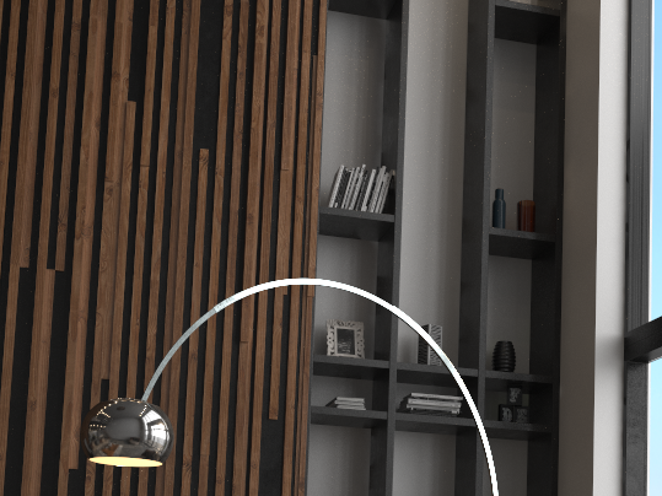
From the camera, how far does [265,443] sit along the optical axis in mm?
5382

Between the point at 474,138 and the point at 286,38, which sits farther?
the point at 474,138

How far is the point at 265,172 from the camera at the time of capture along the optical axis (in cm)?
580

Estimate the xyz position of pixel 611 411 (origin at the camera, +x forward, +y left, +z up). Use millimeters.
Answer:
(5570, -1463, -841)

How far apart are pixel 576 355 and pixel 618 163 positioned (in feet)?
3.41

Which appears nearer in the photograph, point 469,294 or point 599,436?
point 599,436

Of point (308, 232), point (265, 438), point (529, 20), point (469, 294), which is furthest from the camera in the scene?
point (529, 20)

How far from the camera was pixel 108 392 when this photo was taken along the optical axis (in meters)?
5.29

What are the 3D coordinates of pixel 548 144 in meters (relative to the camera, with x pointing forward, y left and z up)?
(6.59, -1.27, 0.58)

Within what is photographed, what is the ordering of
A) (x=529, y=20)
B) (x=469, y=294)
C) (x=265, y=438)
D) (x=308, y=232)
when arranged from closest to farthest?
(x=265, y=438) < (x=308, y=232) < (x=469, y=294) < (x=529, y=20)

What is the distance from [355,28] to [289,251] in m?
1.68

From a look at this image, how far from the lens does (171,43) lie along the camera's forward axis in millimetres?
5896

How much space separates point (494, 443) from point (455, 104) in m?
2.04

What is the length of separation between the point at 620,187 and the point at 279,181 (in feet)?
5.99

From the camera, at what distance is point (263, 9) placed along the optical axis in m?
6.06

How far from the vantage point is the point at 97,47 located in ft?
19.1

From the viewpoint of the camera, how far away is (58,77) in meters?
5.69

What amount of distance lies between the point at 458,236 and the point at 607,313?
1126 mm

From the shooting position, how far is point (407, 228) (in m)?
6.45

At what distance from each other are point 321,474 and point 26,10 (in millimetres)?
2816

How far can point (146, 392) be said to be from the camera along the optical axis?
376 centimetres

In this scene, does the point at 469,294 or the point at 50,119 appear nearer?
the point at 50,119

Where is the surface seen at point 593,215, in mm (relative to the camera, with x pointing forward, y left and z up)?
(5932, -1404, 163)
